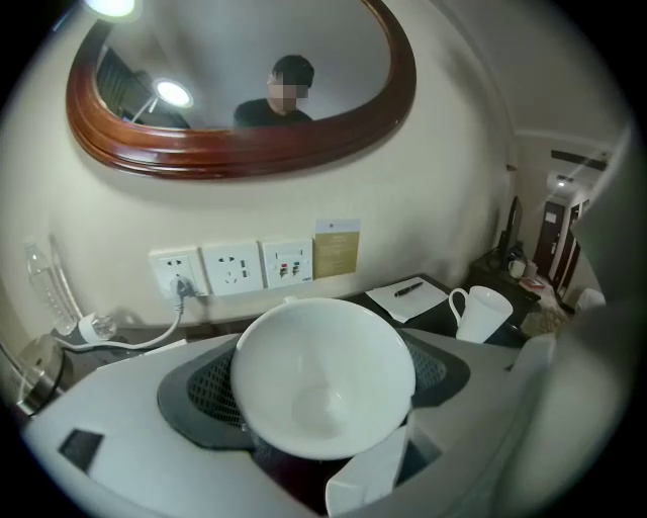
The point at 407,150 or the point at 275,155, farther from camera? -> The point at 407,150
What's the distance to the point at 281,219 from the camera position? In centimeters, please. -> ~24.1 centimeters
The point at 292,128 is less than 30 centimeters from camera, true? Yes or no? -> Yes
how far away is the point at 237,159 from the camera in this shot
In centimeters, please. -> ~16.6 centimeters
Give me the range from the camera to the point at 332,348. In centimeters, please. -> ~10.3 centimeters
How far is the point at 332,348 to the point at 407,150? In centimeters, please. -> ~42.4 centimeters
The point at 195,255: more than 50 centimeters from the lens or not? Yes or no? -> No
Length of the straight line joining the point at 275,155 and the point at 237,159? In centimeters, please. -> ~5.2 centimeters
